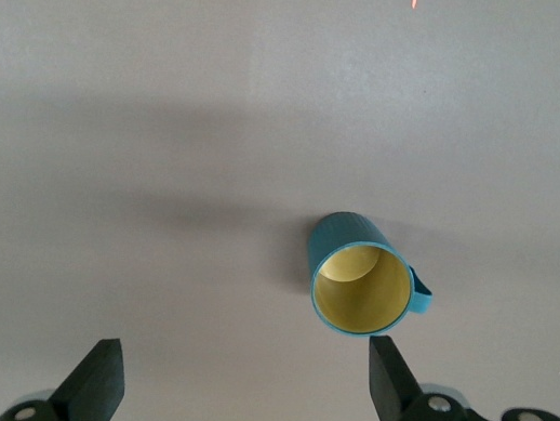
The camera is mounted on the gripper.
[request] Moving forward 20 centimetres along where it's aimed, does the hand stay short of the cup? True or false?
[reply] True
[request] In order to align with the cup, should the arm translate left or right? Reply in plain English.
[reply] I'd say right.
